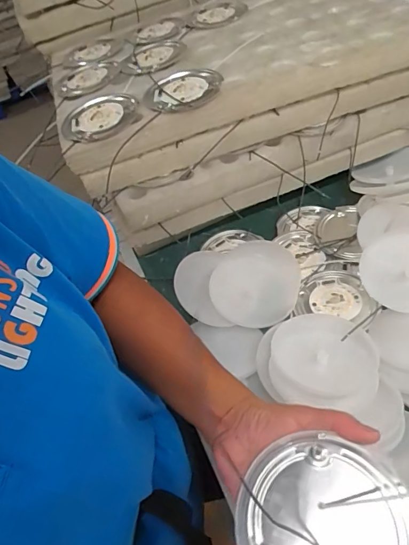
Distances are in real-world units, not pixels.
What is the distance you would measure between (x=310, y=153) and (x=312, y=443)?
43.5 centimetres

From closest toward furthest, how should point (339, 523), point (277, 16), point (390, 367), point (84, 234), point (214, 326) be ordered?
point (339, 523), point (84, 234), point (390, 367), point (214, 326), point (277, 16)

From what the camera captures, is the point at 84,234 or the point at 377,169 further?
the point at 377,169

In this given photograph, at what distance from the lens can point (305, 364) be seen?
45.3 cm

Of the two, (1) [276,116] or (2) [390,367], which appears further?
(1) [276,116]

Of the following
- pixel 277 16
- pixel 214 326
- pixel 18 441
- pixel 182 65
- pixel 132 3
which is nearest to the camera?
pixel 18 441

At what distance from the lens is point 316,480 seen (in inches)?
10.36

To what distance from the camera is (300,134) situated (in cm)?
57.9

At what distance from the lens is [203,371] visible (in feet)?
1.120

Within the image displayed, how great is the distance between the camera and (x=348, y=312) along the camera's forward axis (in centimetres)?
51.0

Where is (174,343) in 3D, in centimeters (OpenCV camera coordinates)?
(-2.6, 6.2, 35.6)

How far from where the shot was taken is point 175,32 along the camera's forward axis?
688 mm

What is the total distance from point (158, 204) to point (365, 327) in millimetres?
306

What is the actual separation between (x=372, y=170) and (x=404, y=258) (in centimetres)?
22.0

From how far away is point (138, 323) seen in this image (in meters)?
0.360

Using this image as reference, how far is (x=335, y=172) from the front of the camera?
25.27 inches

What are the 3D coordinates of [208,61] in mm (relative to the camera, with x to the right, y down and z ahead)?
(6, -307, 591)

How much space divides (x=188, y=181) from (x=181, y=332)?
0.262m

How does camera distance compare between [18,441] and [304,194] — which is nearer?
[18,441]

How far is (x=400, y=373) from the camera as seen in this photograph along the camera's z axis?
420mm

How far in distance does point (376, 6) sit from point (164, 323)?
0.605 metres

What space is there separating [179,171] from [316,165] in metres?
0.208

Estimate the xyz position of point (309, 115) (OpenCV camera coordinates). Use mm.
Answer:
(146, -218, 567)
